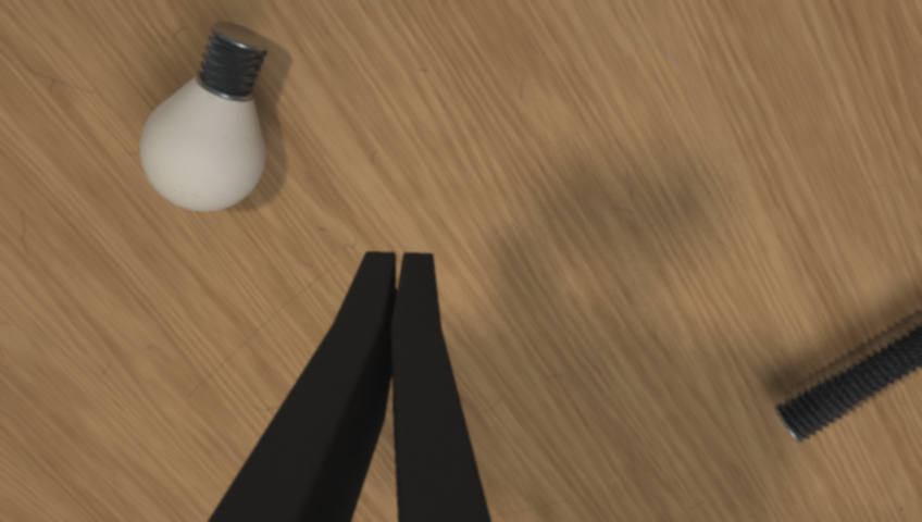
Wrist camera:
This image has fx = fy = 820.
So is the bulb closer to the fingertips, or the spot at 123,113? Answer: bulb
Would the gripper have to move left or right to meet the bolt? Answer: right
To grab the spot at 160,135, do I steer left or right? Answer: left
